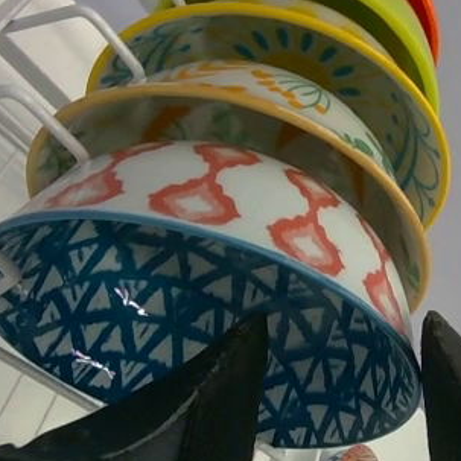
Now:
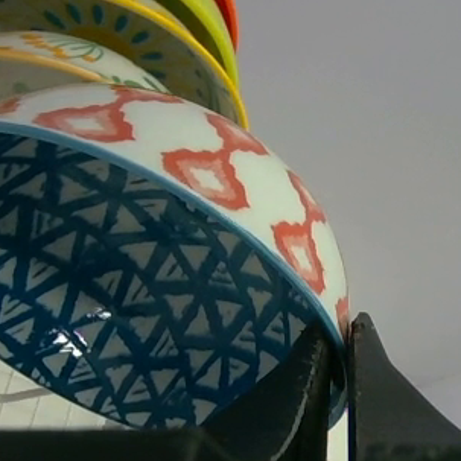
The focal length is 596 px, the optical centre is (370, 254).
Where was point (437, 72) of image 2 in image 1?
out of view
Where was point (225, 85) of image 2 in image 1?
[439, 148]
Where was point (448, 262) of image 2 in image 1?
out of view
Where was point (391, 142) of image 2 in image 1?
out of view
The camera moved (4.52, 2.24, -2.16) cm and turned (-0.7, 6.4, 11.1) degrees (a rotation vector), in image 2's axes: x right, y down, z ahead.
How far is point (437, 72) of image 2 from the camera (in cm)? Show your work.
Same point in image 1: out of view, so can't triangulate
Depth ≈ 56.6 cm
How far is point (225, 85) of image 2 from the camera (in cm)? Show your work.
Same point in image 1: (439, 148)
Lens distortion: small
Without the rotation = (439, 148) rotated by (0.7, -6.4, -11.1) degrees = (350, 136)
Parallax in x = 350 - 225 = 125 px
Pixels from centre = 350 - 370 = -20 px
Depth = (focal length * move right - pixels from centre * move ahead) / parallax = (596 * 4.52 - (-20) * (-2.16)) / 125 = (2693.92 - 43.2) / 125 = 2650.72 / 125 = 21.2 cm
